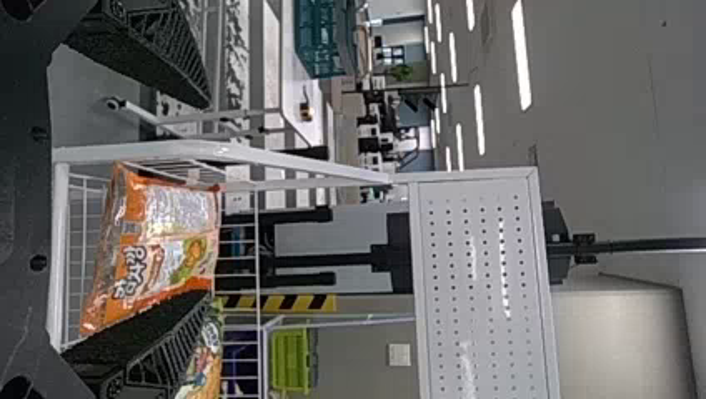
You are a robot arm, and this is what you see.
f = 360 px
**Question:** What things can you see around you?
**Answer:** Snack bags, white wire basket, perforated panel, bins, table, ceiling lights

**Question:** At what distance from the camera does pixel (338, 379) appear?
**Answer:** Pixel (338, 379) sits about 7.1 feet away.

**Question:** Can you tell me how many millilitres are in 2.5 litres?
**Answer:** 2500 millilitres

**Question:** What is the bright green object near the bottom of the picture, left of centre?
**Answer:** A plastic bin

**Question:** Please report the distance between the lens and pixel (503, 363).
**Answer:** The camera is 1.7 feet from pixel (503, 363).

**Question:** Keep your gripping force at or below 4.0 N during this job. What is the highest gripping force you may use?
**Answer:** 4.0 N

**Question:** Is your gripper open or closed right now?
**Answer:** Open

